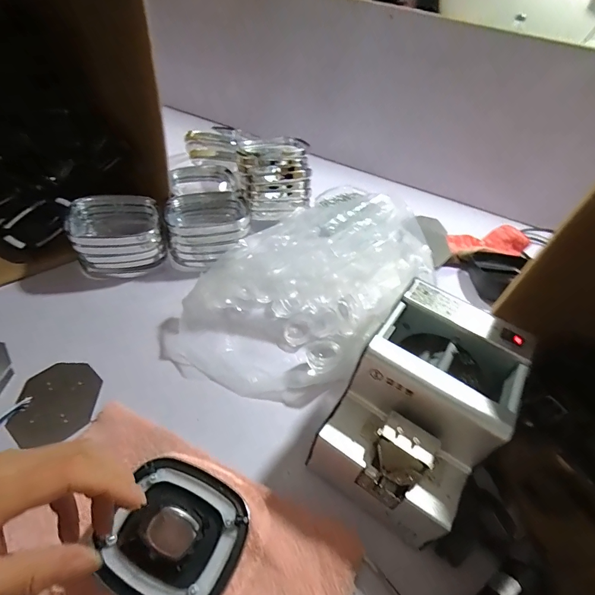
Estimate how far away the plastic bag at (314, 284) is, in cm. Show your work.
Edges: (390, 198), (218, 384)
Actual size ≈ 34.3 cm
Size in pixels = √((390 - 218)² + (384 - 198)²) = 253 px
Focal length ≈ 360 px
Depth = focal length · actual size / size in pixels = 360 · 34.3 / 253 = 48.8 cm
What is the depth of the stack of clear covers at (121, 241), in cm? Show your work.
Edges: (66, 235), (163, 235)
Actual size ≈ 13.9 cm
Size in pixels = 163 - 66 = 97 px
Depth = focal length · actual size / size in pixels = 360 · 13.9 / 97 = 51.6 cm
